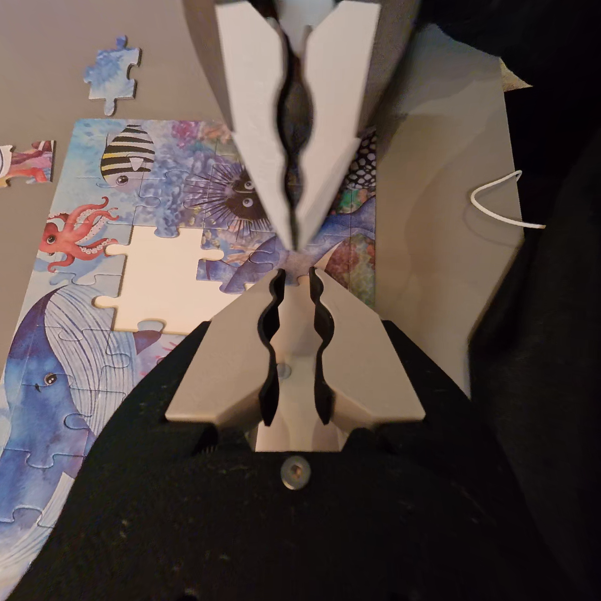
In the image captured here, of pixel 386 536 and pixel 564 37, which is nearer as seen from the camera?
pixel 386 536

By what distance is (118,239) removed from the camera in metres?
0.163

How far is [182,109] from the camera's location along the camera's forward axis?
0.184m

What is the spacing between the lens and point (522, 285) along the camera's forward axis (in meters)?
0.137

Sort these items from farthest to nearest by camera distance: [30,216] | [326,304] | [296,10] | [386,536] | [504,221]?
[296,10], [30,216], [504,221], [326,304], [386,536]

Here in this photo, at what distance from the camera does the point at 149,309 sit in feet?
0.504

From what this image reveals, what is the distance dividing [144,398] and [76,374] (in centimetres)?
11.9

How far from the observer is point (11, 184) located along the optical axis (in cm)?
17.5

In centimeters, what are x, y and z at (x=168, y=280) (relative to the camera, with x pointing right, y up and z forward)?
(-8.2, 1.3, 15.7)

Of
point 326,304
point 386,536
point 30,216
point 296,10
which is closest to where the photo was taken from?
point 386,536

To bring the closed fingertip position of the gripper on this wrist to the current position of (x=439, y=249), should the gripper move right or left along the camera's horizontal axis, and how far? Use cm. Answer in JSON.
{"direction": "right", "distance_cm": 8.6}

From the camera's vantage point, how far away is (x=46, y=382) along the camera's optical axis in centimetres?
14.7

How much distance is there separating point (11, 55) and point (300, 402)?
1.131 ft

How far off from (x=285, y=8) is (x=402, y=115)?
0.133m

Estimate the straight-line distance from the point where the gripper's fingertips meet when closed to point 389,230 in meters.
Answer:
0.064

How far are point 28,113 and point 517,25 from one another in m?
0.345

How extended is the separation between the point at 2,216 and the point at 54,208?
0.118 feet

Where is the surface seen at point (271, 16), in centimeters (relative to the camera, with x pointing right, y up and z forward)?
(-1.2, 12.3, 10.9)

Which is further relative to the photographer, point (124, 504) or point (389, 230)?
point (389, 230)

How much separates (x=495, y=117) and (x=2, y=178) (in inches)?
13.54

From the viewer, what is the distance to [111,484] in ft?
0.169

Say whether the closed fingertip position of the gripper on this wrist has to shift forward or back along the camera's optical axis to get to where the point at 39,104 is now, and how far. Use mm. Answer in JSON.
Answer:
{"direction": "forward", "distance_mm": 37}

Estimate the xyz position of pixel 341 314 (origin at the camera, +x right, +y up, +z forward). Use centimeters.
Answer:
(1.6, -0.6, 10.1)

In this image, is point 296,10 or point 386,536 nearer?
point 386,536

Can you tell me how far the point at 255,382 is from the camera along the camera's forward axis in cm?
7.3

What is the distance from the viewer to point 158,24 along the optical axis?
0.201m

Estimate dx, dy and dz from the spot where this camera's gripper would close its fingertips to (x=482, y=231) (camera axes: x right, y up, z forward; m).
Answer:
(0.113, 0.028, 0.004)
